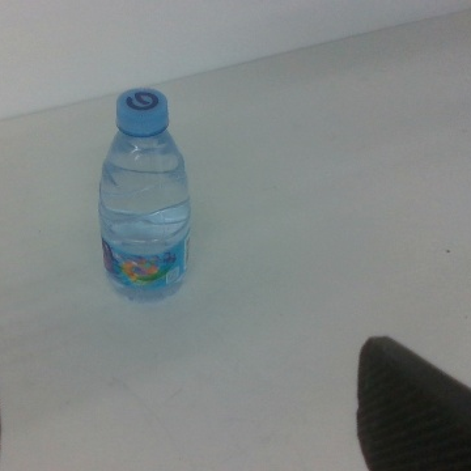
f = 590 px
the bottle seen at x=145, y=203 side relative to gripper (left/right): Left.
